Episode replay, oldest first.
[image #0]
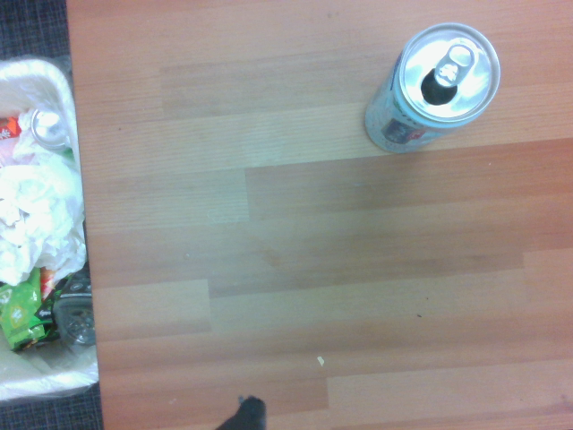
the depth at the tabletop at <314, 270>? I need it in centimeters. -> about 41.8 cm
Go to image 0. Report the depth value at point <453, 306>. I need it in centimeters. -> about 41.5 cm
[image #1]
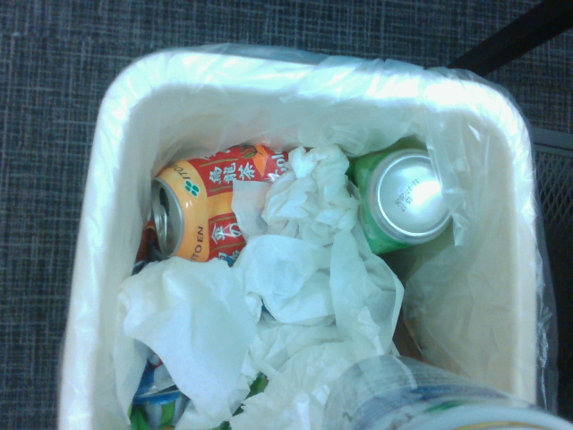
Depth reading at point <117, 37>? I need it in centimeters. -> about 51.9 cm
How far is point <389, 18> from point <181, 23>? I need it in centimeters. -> about 21.2 cm
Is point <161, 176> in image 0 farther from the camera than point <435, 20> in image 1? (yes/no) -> no
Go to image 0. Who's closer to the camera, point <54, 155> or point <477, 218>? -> point <477, 218>
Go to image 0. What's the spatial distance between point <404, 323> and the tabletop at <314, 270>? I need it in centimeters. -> about 7.9 cm
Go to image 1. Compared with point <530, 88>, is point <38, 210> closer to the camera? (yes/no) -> yes
